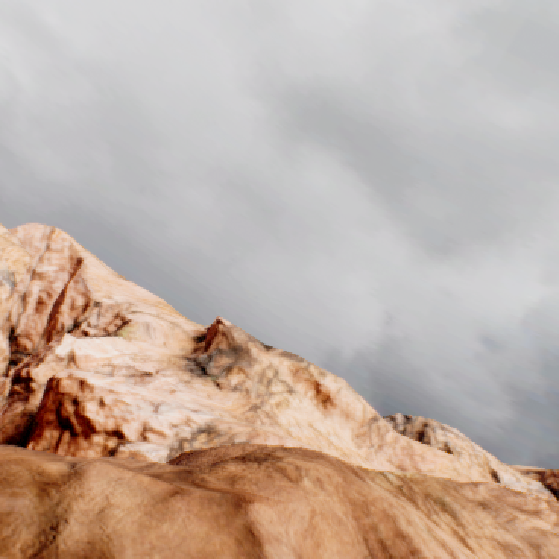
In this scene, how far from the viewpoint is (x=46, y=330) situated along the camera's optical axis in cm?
4056

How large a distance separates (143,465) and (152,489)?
219 centimetres

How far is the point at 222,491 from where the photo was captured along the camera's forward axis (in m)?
5.26

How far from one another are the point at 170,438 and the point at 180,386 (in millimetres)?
8325

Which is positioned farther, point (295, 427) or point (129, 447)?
point (295, 427)

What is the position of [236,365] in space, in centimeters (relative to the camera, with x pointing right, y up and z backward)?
(-344, -671, -3646)

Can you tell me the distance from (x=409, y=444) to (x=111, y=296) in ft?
90.3

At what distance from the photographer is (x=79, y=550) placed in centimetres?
361

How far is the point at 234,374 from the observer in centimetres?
3546

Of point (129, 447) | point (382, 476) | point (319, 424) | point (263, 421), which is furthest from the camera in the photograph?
point (319, 424)

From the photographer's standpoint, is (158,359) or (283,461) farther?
(158,359)

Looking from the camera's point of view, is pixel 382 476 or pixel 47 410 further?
pixel 47 410

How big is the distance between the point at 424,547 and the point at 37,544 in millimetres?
5248

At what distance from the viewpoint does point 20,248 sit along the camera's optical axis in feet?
150

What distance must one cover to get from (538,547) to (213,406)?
2381 cm

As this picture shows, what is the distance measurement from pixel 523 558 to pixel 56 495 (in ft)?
27.0

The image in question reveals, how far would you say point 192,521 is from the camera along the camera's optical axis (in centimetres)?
438

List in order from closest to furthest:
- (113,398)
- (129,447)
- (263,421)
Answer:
(129,447)
(113,398)
(263,421)

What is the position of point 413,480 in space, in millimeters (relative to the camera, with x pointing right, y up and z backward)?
(2992, -4630, -11154)

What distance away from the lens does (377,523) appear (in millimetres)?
6589

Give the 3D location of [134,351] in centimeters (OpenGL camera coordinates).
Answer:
(-1125, -570, -3610)

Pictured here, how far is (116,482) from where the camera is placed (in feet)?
15.6

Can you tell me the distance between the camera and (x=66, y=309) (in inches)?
1608
